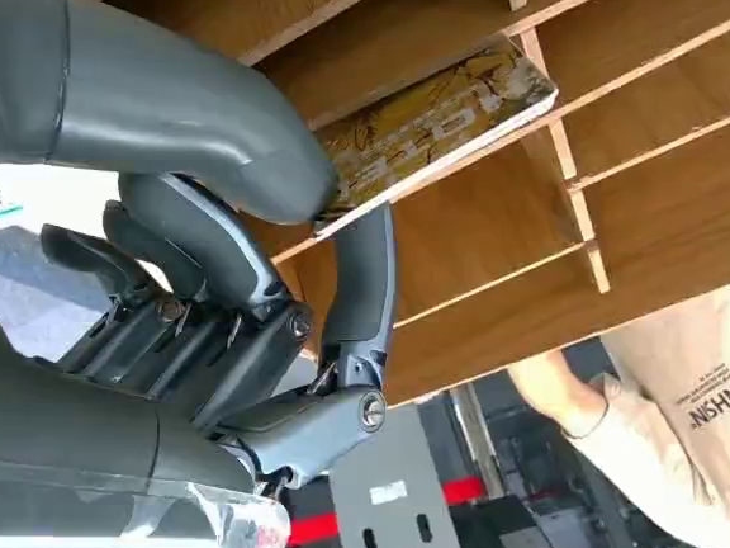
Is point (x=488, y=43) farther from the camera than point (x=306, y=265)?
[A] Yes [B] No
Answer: B
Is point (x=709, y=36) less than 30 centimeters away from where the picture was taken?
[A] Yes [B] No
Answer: A
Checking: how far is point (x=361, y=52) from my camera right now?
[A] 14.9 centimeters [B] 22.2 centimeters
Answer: A
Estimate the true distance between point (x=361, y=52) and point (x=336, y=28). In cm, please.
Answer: 1.4 centimeters
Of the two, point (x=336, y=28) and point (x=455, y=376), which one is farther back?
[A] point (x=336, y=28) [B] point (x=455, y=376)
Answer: B
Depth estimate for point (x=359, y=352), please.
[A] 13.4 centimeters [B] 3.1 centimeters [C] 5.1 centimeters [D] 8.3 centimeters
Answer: A
